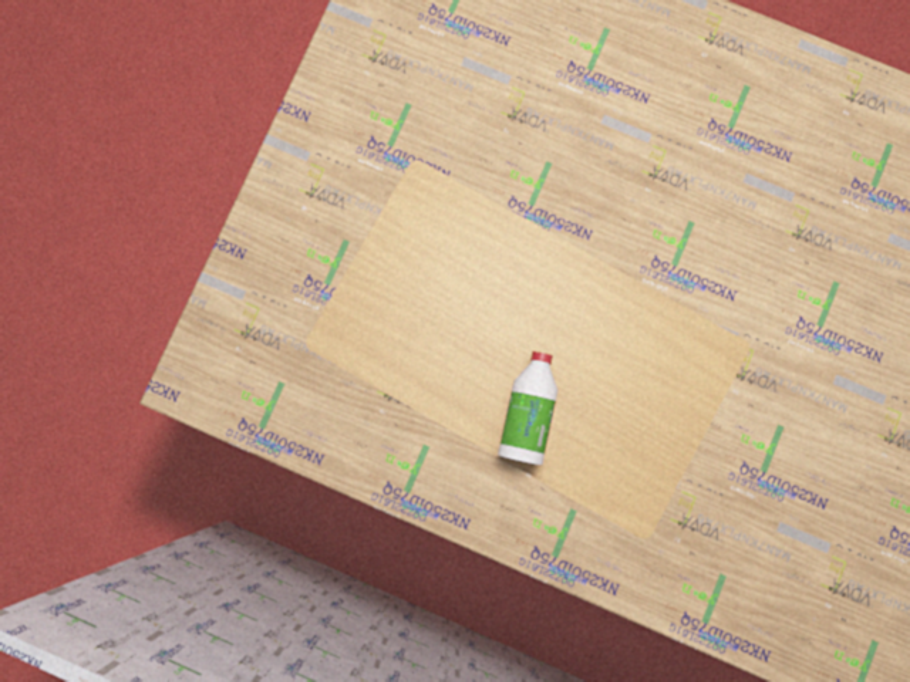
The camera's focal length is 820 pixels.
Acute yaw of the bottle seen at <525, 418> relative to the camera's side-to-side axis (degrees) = 77
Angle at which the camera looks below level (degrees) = 84
